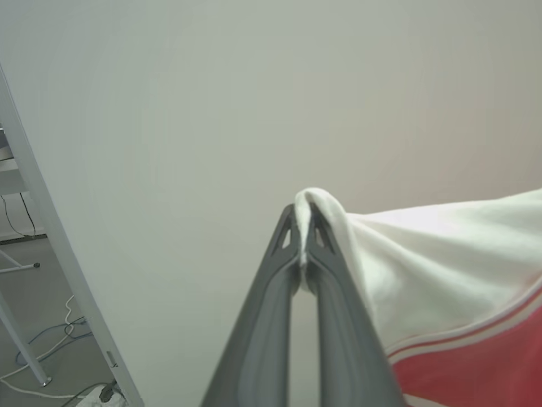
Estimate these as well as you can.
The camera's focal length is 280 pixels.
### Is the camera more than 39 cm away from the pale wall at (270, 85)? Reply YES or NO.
NO

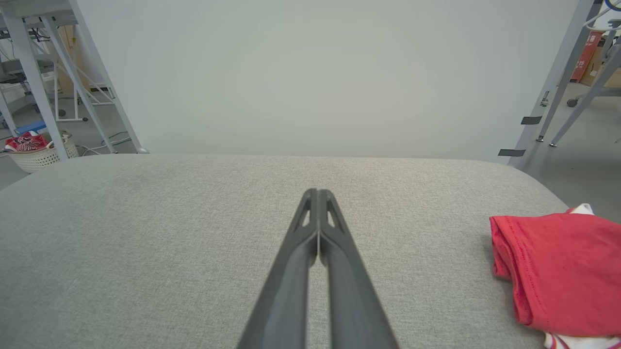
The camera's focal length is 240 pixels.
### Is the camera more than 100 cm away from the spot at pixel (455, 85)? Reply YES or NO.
NO

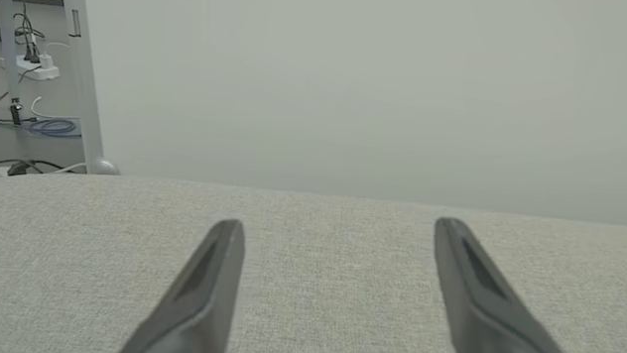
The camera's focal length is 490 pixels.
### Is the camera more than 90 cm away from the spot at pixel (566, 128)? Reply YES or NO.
NO

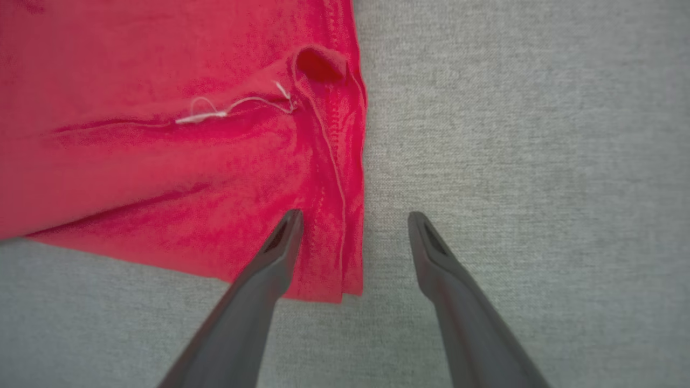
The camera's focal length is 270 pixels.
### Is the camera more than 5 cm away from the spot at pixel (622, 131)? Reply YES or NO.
YES

